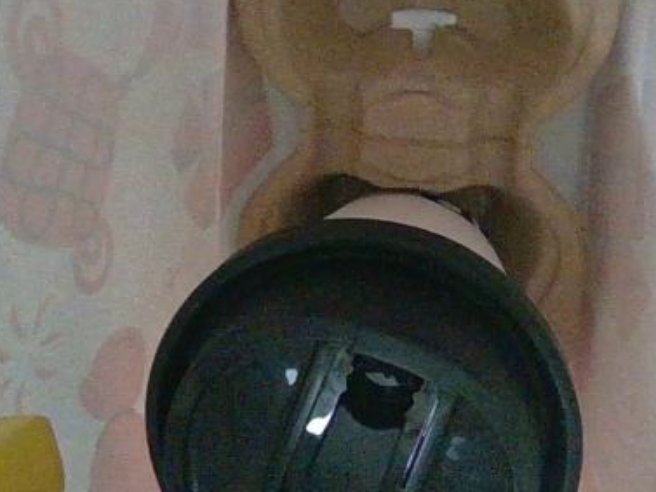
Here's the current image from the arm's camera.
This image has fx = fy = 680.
### Work out how far the brown cardboard carrier near (423, 32) is from the takeout coffee near (366, 412). Use m.
about 0.148 meters

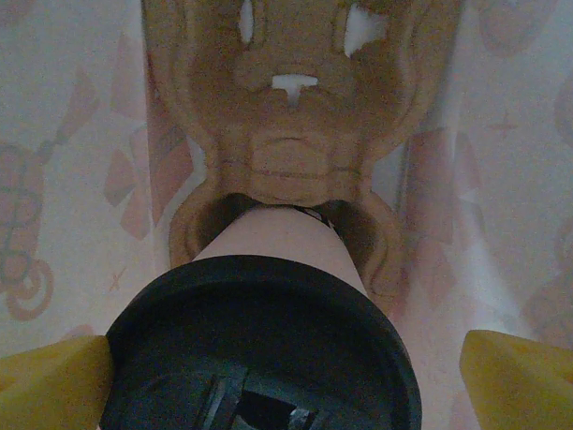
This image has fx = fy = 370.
### Work out how far the brown cardboard carrier near (301, 99) is from the spot at (436, 66). Use m.
about 0.059 meters

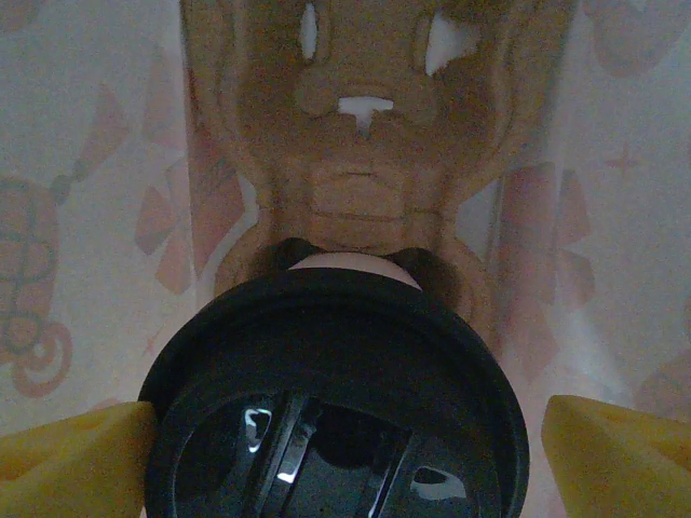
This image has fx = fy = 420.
### Work out how far the brown cardboard carrier near (367, 183) is from the spot at (477, 500). Use m.
about 0.097 meters

